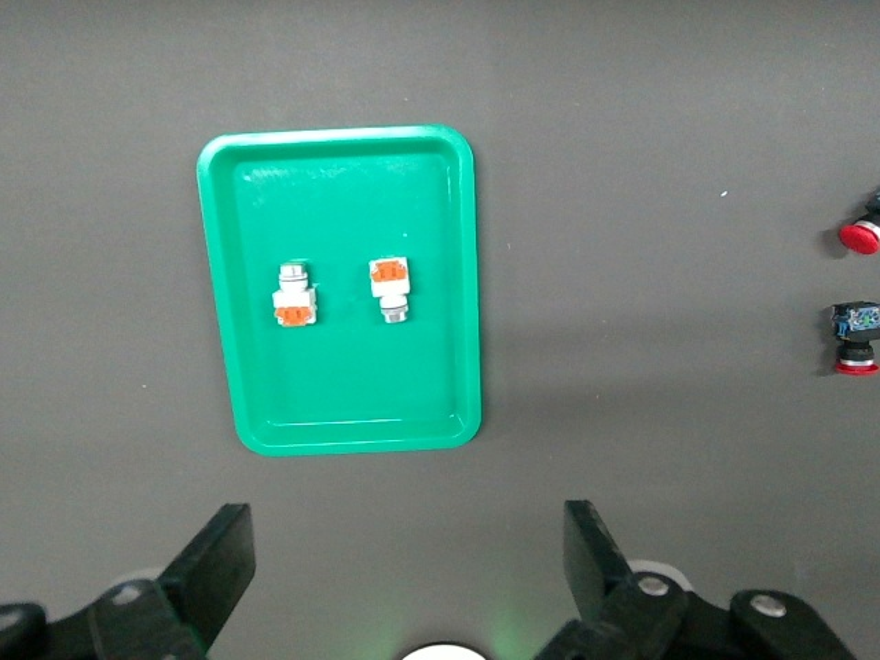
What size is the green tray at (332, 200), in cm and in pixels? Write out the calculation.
Real size ≈ 33.0 cm
Edge pixels: (333, 129), (347, 451)
Size in pixels = √((347 − 333)² + (451 − 129)²) = 322 px
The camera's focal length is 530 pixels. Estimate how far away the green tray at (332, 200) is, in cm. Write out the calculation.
Depth = focal length × real size ÷ size in pixels = 530 × 33.0 ÷ 322 = 54.3 cm
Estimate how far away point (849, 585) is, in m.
0.670
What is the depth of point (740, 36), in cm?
50.6
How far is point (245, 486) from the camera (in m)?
0.618
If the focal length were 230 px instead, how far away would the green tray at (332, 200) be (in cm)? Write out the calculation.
Depth = focal length × real size ÷ size in pixels = 230 × 33.0 ÷ 322 = 23.6 cm
